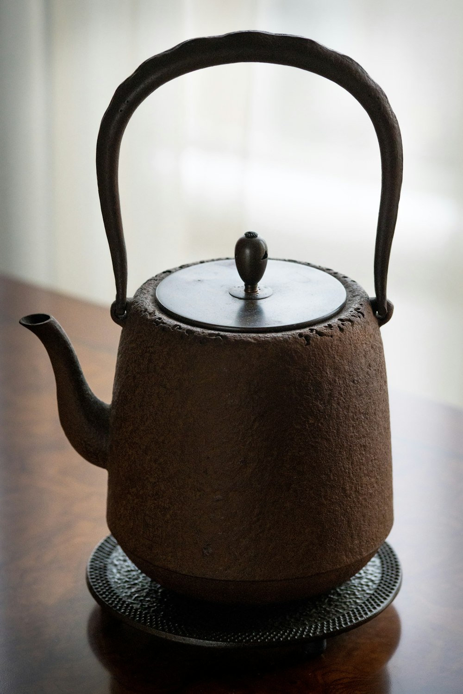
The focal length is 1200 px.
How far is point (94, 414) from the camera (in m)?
0.540
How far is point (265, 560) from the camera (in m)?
0.483
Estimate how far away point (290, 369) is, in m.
0.477
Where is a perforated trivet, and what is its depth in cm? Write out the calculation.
Position in the image: (247, 618)
Opposite edges: (95, 599), (384, 607)
Apparent size = √((384 − 95)² + (607 − 599)²) = 289 px
Physical size ≈ 12.5 cm
Distance = focal length × physical size / apparent size = 1200 × 12.5 / 289 = 51.9 cm
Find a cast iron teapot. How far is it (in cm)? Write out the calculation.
Position in the image: (241, 385)
Opposite edges: (241, 602), (246, 31)
Apparent size = √((246 − 241)² + (602 − 31)²) = 571 px
Physical size ≈ 23.2 cm
Distance = focal length × physical size / apparent size = 1200 × 23.2 / 571 = 48.8 cm
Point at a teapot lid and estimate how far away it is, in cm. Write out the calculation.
Position in the image: (251, 298)
Opposite edges: (157, 291), (346, 294)
Apparent size = √((346 − 157)² + (294 − 291)²) = 189 px
Physical size ≈ 8.1 cm
Distance = focal length × physical size / apparent size = 1200 × 8.1 / 189 = 51.4 cm
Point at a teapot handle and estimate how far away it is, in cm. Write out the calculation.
Position in the image: (248, 54)
Opposite edges: (101, 129), (398, 133)
Apparent size = √((398 − 101)² + (133 − 129)²) = 297 px
Physical size ≈ 12.1 cm
Distance = focal length × physical size / apparent size = 1200 × 12.1 / 297 = 48.9 cm
